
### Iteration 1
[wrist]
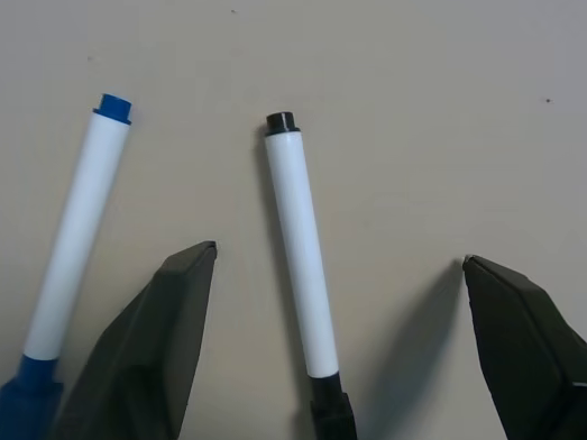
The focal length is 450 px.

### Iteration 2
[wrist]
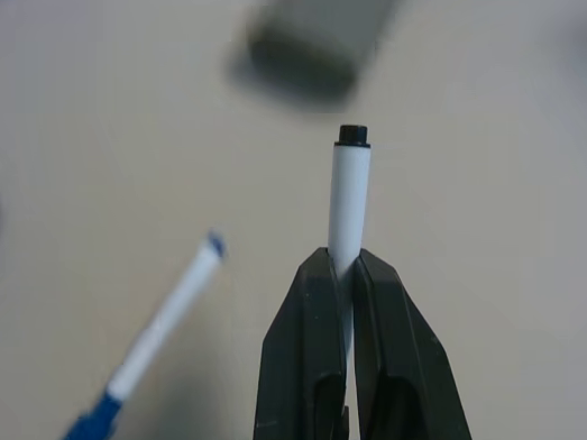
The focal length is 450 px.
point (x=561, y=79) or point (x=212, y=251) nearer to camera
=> point (x=212, y=251)
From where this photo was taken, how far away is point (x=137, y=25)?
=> 23 cm
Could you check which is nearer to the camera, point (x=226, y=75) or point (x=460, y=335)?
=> point (x=460, y=335)
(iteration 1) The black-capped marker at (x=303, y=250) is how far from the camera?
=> 12 cm
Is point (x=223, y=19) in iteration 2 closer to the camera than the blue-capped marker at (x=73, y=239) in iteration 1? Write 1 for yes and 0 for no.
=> 0
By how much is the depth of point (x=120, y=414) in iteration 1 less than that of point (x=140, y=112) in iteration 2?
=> 14 cm
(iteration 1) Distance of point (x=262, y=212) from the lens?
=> 13 cm
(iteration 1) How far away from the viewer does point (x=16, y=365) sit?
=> 13 cm
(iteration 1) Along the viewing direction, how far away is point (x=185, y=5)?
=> 13 cm
